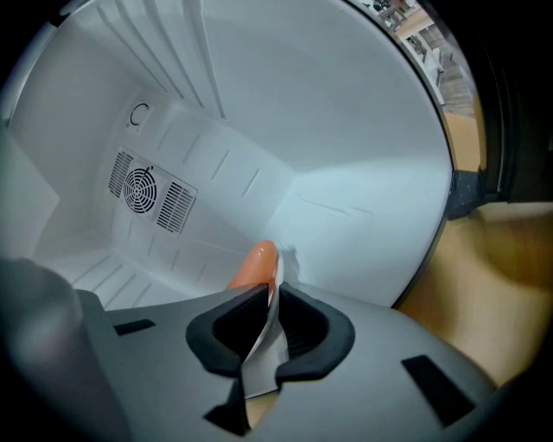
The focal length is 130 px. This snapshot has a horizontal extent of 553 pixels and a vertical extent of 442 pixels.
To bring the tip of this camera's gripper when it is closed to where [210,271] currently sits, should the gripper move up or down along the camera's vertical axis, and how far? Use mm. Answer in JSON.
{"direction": "down", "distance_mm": 53}

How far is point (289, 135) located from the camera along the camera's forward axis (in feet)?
0.421

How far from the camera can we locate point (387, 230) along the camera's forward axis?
6.3 centimetres

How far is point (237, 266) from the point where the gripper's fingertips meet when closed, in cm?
16.2

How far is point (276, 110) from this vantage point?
0.096 m

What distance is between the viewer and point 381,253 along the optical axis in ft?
0.202

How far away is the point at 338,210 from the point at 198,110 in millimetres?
251

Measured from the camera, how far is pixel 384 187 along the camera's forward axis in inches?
2.88

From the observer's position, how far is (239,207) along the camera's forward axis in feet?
0.729

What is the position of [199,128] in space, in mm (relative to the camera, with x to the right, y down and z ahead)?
(-126, -150, 170)

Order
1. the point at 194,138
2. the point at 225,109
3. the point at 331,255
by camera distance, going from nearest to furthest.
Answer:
the point at 331,255, the point at 225,109, the point at 194,138

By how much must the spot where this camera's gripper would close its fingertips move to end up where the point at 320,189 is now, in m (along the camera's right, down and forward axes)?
(0.059, -0.088, 0.040)

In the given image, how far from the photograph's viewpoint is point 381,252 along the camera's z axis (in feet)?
0.202

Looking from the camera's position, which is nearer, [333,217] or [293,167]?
[333,217]

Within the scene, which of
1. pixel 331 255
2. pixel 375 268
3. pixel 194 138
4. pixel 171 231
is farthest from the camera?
pixel 171 231

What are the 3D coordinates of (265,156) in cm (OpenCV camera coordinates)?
(-1.8, -10.6, 20.8)

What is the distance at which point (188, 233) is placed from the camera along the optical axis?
213 millimetres

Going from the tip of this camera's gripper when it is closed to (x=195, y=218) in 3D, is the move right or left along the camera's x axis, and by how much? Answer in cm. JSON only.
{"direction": "left", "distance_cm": 13.5}

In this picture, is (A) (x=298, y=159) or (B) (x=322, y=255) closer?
(B) (x=322, y=255)

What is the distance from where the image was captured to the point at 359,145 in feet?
0.269

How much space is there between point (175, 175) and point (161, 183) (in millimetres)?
32

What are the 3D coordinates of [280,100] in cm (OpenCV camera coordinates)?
(0.3, -9.3, 8.1)

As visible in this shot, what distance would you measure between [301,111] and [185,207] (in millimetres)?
223

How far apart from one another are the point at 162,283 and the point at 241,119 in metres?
0.345

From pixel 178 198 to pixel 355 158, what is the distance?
257mm

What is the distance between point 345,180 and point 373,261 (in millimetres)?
78
